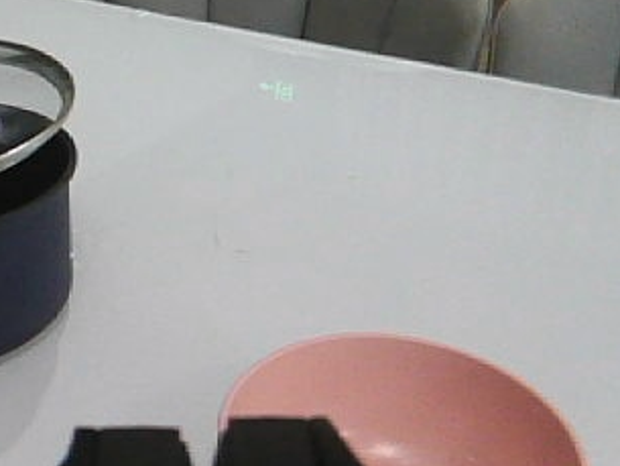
The depth of the surface at [584, 285] is 24.1 inches.
From where the picture was taken, the surface at [375, 316] is about 22.2 inches away.
Behind the surface at [602, 351], at a greater camera distance, sits the surface at [120, 173], by 5.7 inches.
Straight-line distance, the surface at [584, 285] to the surface at [446, 296]: 3.3 inches.
Between the surface at [446, 296] and the surface at [246, 15], the nearer to the camera turns out to be the surface at [446, 296].
From where the picture was taken, the surface at [21, 247] is about 18.5 inches away.
